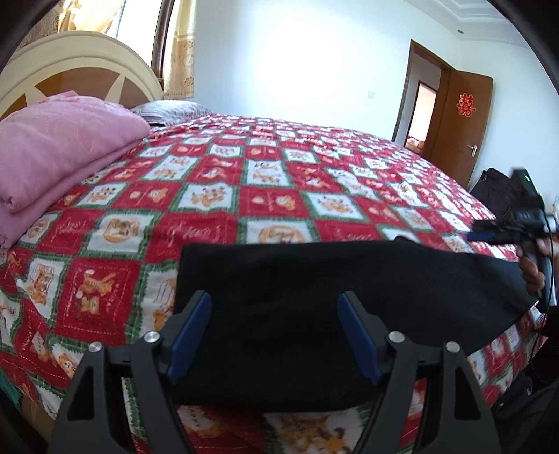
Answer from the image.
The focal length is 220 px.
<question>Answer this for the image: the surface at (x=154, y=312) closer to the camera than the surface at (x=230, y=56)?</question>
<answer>Yes.</answer>
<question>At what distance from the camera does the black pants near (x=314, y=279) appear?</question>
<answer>Approx. 0.173 metres.</answer>
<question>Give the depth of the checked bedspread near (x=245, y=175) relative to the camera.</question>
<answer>Approx. 0.377 metres.</answer>
